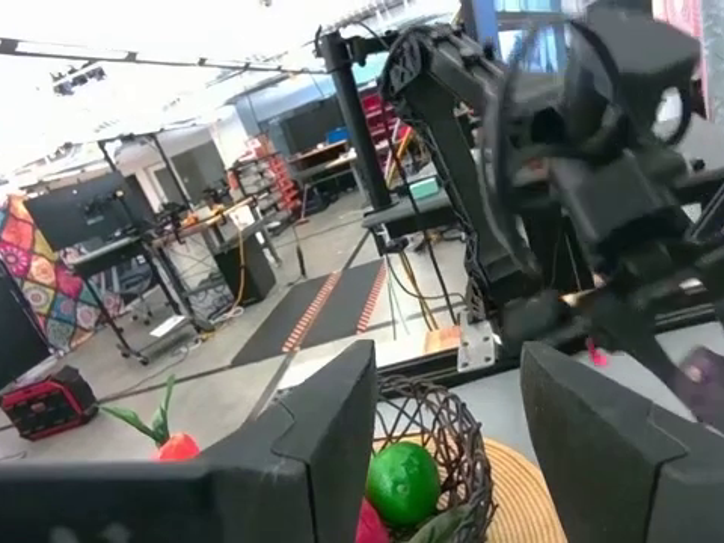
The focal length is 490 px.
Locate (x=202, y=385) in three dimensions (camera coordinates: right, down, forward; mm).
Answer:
(-996, 720, 3172)

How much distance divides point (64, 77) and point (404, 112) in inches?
198.91

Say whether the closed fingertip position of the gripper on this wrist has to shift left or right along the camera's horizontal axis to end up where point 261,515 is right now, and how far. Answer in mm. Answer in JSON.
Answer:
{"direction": "left", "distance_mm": 29}

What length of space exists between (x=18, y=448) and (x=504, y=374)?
3.761 meters

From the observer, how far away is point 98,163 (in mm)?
4771

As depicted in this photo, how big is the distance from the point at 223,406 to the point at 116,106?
334.9cm

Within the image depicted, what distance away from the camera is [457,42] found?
0.472m

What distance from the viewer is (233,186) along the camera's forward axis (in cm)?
508.6

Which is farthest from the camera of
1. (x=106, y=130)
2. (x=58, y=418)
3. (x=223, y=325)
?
(x=106, y=130)

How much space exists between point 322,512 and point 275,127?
5.268 m

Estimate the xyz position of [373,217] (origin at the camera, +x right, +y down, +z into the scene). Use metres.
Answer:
(0.028, -0.123, 1.127)

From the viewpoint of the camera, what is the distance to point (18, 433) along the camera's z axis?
3537 mm

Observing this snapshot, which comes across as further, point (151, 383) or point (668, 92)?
point (151, 383)

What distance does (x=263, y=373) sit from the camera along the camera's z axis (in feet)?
9.790

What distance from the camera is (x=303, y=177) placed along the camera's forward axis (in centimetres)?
510.9

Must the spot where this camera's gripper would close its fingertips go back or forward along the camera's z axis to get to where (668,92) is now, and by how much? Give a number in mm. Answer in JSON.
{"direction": "forward", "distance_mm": 156}

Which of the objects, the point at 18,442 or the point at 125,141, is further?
the point at 125,141

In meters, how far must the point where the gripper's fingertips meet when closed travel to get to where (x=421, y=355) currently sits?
0.604

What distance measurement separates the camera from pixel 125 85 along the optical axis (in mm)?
4708

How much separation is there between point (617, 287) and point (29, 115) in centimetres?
543.7

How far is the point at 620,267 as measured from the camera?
0.268 metres

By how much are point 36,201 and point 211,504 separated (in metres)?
4.243

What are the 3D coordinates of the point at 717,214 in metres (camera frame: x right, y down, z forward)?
(0.387, -0.062, 0.497)

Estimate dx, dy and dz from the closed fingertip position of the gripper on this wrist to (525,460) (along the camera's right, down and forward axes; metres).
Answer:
(0.138, 0.163, 0.348)

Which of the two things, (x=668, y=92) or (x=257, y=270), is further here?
(x=257, y=270)

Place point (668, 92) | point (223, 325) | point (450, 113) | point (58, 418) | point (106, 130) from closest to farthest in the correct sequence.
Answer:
1. point (668, 92)
2. point (450, 113)
3. point (58, 418)
4. point (223, 325)
5. point (106, 130)

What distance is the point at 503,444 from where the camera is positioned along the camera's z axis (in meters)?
0.489
